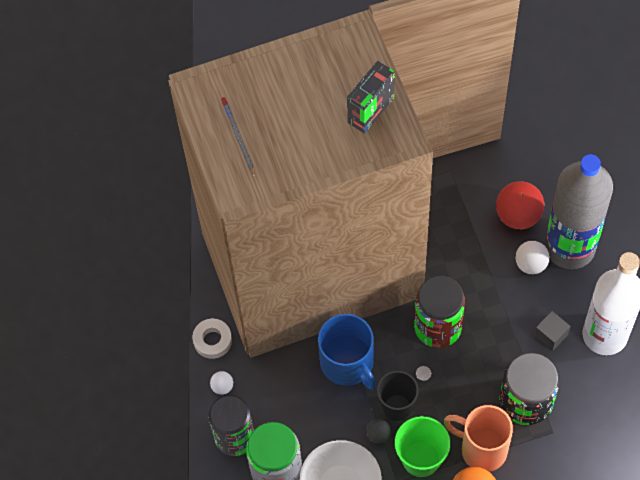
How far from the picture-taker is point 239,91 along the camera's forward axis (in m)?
2.448

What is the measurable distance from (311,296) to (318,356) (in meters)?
0.176

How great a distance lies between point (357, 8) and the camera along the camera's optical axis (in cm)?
312.9

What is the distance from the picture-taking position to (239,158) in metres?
2.403

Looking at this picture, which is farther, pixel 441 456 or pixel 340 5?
pixel 340 5

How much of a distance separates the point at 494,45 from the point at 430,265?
0.421 metres

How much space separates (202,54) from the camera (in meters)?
3.098

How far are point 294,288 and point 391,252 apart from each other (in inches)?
6.40

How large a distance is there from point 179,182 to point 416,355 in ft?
3.796

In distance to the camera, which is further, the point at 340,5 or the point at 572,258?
the point at 340,5

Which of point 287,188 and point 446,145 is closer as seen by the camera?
point 287,188

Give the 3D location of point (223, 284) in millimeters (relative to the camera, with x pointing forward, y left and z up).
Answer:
(2834, 161, -74)

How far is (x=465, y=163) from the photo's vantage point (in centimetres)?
298.8

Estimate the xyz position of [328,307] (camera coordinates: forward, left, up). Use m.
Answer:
(2.772, -0.014, -0.110)

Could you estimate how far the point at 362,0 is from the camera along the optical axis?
3.136 metres

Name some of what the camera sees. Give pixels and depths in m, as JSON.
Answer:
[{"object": "cup", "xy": [422, 445], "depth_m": 2.768}]

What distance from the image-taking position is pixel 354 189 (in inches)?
95.09

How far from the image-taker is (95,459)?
11.724 ft
